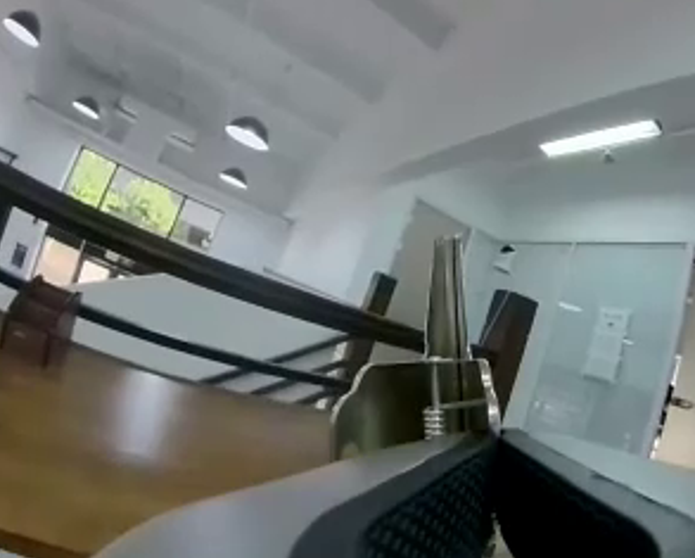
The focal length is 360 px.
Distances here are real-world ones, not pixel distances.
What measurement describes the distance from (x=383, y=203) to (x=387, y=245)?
45.3 cm

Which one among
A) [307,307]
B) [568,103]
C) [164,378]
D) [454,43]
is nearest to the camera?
[164,378]

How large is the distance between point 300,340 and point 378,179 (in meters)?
1.614

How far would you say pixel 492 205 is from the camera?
4.220m

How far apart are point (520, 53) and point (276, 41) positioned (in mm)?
3339

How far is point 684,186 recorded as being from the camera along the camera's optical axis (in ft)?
6.925

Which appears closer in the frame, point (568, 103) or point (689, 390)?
point (568, 103)

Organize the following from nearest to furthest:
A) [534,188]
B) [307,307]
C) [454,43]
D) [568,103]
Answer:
[307,307] → [568,103] → [454,43] → [534,188]

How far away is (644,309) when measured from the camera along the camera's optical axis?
7.534 ft

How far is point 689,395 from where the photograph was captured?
6.134 ft

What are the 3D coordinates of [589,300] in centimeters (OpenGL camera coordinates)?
(219.8, -23.7, -280.4)

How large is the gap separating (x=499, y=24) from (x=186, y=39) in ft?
14.661

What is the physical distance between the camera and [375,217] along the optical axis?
3750 millimetres

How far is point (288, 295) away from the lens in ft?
3.431

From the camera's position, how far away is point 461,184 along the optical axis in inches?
158.16

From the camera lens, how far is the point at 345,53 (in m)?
3.906

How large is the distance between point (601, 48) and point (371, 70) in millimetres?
3291

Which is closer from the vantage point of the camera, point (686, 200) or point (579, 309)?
point (686, 200)

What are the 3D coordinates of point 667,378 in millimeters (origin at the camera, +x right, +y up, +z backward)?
(2386, -864, -1992)

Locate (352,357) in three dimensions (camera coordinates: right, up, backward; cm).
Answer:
(2.2, -55.7, -263.0)

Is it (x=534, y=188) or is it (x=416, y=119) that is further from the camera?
(x=534, y=188)

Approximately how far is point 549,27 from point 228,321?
2758 mm

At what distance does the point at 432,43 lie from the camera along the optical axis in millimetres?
3079
